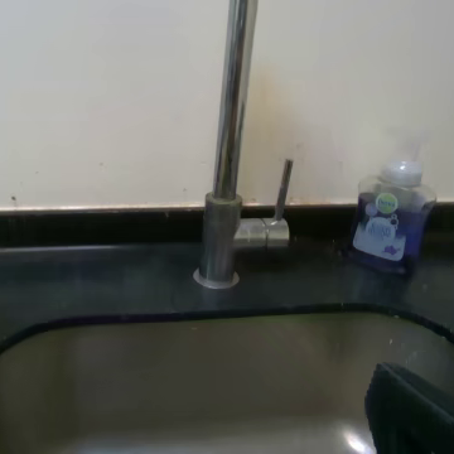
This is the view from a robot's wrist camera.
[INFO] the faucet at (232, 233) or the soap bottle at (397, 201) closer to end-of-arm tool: faucet
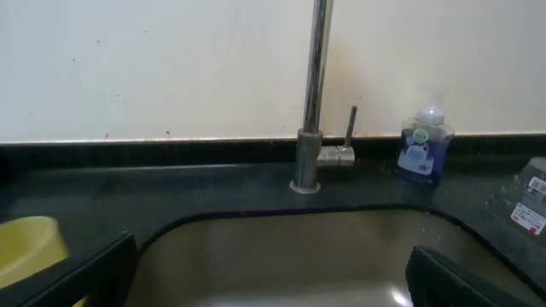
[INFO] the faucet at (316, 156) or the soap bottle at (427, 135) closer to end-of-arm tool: faucet
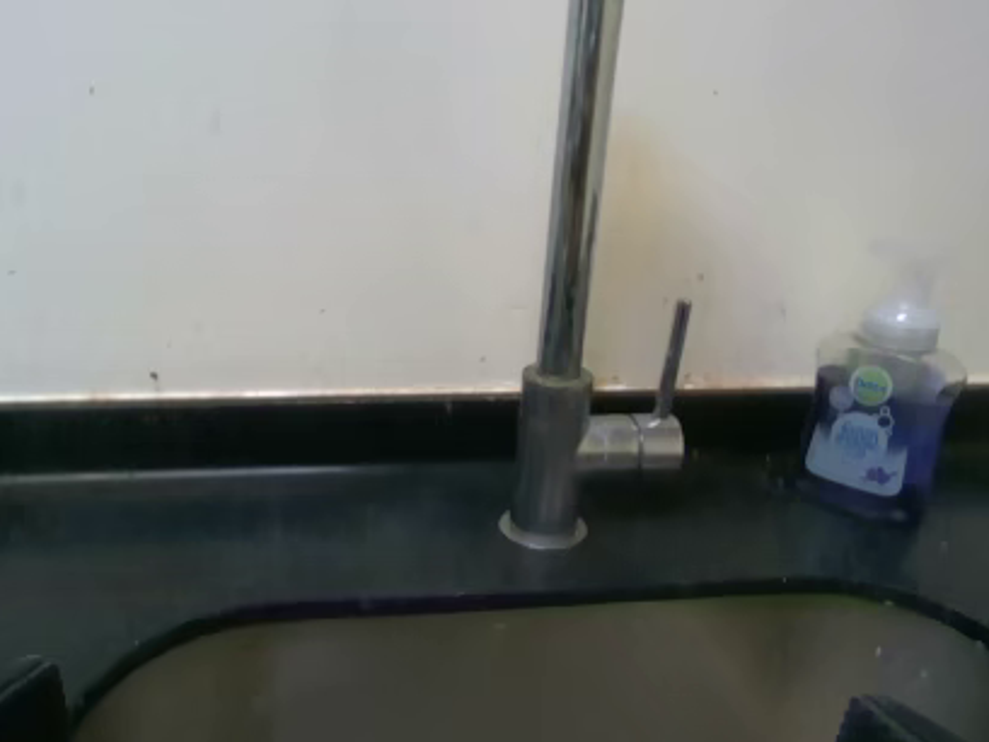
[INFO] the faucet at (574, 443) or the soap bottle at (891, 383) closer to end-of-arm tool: faucet
